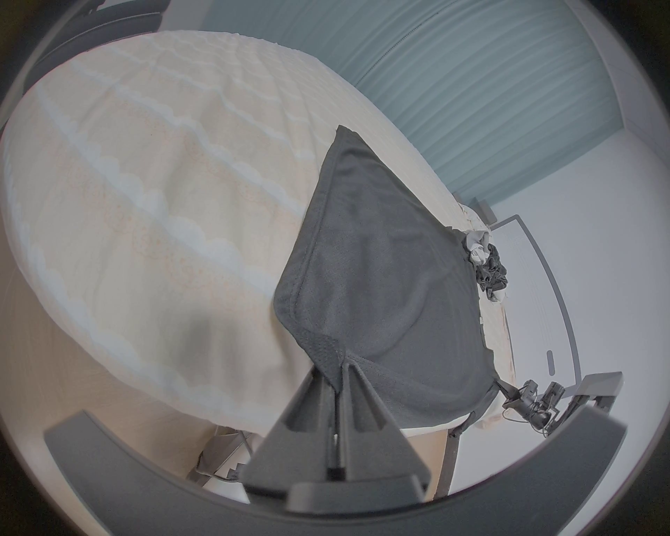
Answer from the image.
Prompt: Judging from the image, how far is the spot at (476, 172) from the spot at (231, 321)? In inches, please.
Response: Roughly 81.5 in

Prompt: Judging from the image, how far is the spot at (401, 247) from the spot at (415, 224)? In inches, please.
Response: Roughly 4.3 in

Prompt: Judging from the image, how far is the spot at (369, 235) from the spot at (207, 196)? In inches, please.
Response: Roughly 6.2 in

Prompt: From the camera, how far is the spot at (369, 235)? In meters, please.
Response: Roughly 0.197 m

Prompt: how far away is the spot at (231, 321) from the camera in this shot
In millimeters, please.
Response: Roughly 90 mm

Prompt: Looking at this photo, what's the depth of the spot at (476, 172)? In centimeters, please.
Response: Roughly 130.7 cm

